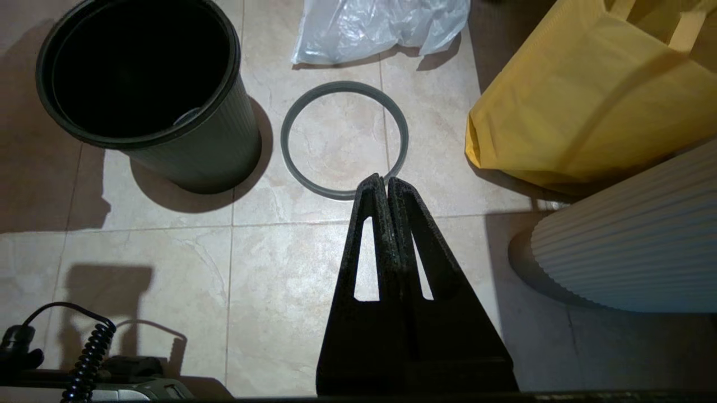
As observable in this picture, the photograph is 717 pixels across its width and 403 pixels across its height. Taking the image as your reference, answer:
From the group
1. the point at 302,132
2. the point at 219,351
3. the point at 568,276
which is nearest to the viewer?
the point at 568,276

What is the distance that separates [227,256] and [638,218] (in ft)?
2.027

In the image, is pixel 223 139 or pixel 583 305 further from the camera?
pixel 583 305

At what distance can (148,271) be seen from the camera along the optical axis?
0.648m

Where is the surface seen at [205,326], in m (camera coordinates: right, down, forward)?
(-0.270, 0.216, 0.626)

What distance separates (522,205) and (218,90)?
57.9cm

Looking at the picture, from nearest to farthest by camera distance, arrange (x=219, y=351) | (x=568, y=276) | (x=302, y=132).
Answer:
(x=568, y=276) < (x=219, y=351) < (x=302, y=132)

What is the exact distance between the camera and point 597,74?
0.438 meters

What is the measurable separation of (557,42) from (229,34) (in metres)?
0.433

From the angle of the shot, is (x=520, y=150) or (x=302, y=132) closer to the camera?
(x=520, y=150)

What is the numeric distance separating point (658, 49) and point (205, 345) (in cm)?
75.1

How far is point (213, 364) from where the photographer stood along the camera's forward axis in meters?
0.608

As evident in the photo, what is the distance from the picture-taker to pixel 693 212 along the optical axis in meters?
0.335

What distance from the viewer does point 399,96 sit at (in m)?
0.765

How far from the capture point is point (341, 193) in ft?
2.313

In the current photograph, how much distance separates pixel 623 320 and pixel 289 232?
25.28 inches

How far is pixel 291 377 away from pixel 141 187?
0.455m

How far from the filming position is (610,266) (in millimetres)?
448

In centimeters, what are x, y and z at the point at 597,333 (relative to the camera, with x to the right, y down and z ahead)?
(43.1, 23.7, 64.9)

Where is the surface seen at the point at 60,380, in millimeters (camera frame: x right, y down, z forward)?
(-316, 188, 377)

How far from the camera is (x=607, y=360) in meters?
0.637

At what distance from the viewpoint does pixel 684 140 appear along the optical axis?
1.501ft

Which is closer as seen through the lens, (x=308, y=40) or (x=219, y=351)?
(x=219, y=351)
